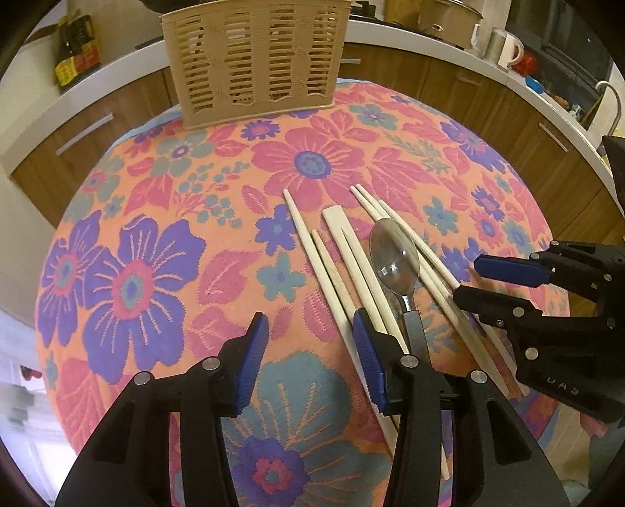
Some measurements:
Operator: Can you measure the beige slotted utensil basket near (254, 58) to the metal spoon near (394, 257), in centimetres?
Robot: around 22.3 cm
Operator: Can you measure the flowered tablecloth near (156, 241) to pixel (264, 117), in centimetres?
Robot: around 17.8 cm
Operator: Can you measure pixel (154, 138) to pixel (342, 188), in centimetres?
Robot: around 22.5 cm
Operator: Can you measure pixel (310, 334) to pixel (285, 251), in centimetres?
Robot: around 5.4 cm
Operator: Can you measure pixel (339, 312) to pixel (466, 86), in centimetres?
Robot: around 82.9 cm
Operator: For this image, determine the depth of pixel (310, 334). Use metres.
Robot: around 0.127 m
